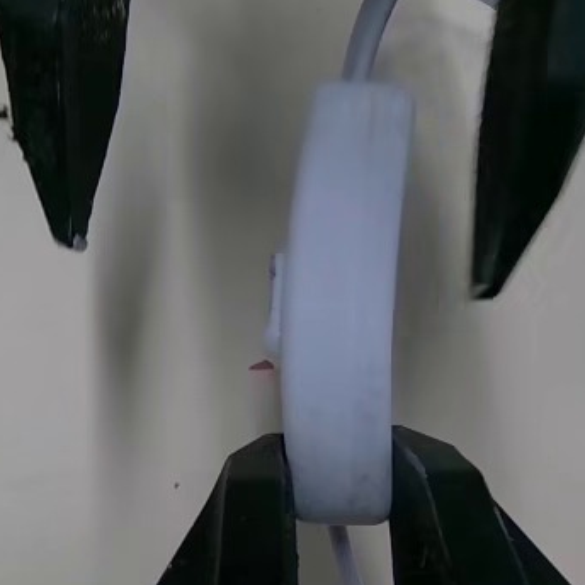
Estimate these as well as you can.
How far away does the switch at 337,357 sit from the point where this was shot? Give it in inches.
About 3.2 in.
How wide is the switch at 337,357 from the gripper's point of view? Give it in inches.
About 0.5 in.
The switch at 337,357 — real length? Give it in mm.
About 54 mm.
